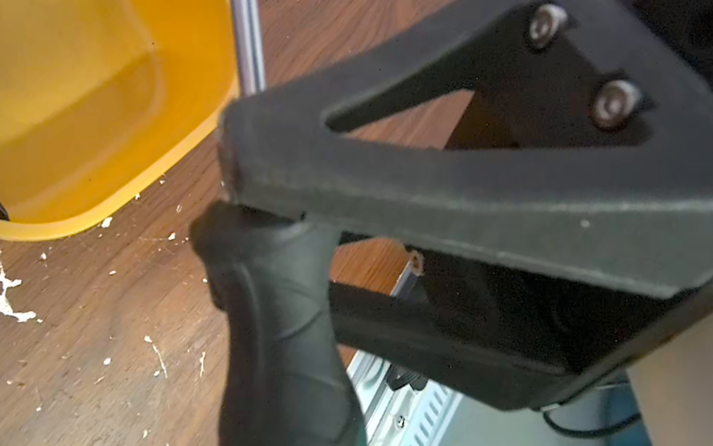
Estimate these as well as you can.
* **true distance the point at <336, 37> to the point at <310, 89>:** 35 centimetres
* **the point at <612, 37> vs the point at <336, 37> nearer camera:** the point at <612, 37>
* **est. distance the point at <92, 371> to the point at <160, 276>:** 6 centimetres
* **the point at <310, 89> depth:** 8 centimetres
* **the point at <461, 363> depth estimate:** 11 centimetres
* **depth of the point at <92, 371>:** 24 centimetres
